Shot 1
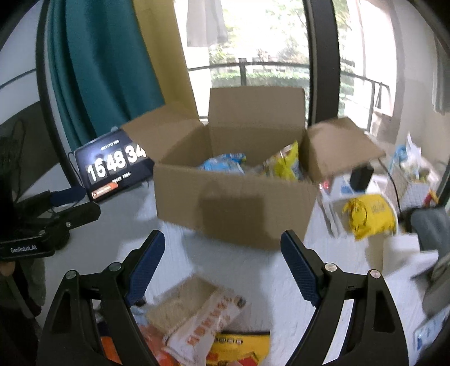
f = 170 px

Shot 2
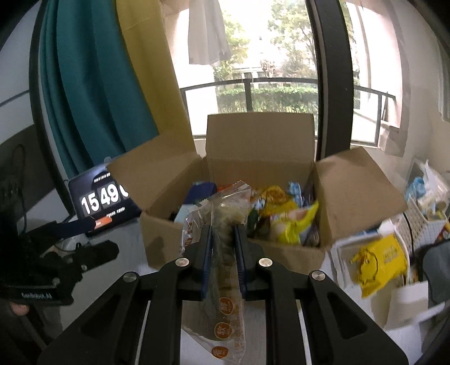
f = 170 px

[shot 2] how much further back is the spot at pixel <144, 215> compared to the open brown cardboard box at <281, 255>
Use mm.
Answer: Approx. 70mm.
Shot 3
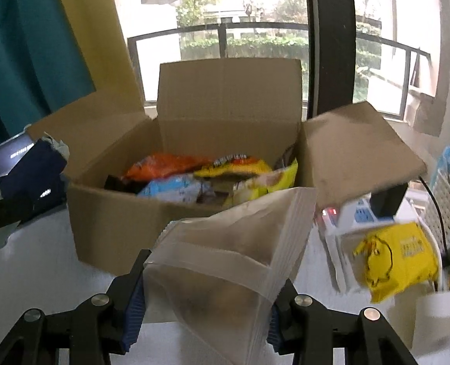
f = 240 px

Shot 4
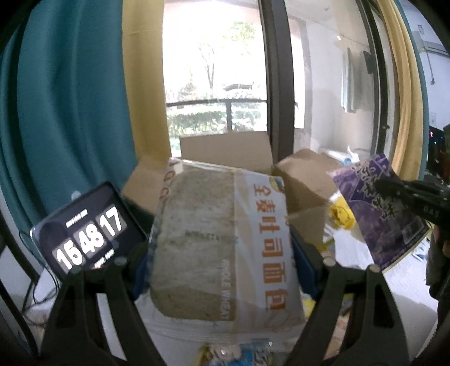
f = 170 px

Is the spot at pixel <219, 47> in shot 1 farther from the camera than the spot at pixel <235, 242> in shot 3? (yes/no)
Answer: Yes.
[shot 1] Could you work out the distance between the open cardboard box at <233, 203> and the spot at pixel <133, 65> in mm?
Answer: Approx. 387mm.
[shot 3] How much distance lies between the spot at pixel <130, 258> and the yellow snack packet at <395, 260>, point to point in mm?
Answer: Approx. 291mm.
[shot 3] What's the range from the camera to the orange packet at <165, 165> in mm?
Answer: Approx. 352mm.
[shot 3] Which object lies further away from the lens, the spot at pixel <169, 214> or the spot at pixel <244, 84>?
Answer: The spot at pixel <244, 84>.
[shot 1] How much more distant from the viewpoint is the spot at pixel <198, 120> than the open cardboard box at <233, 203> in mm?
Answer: Approx. 227mm.
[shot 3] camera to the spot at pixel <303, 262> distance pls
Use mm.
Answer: Approx. 296mm.
